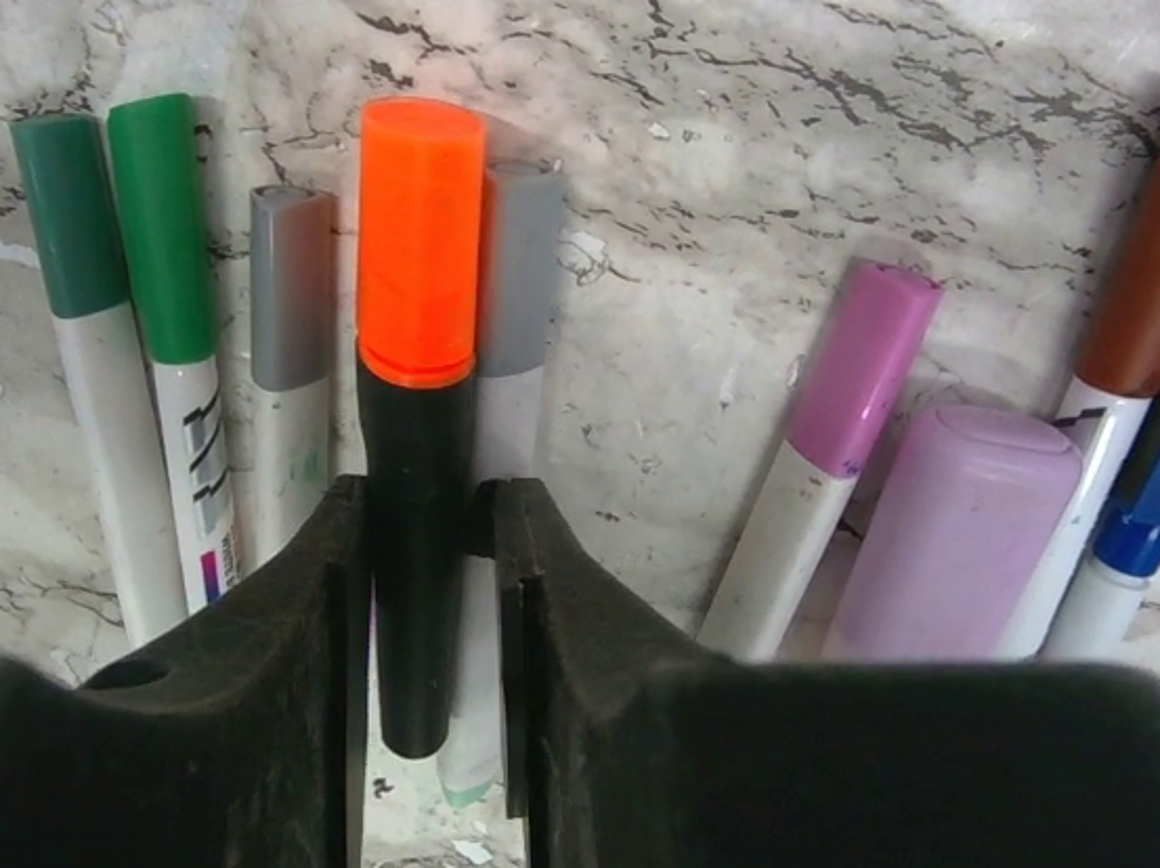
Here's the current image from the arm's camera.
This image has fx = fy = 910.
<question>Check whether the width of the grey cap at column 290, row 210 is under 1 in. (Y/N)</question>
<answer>Y.</answer>
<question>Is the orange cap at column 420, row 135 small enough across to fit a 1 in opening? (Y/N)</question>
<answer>Y.</answer>
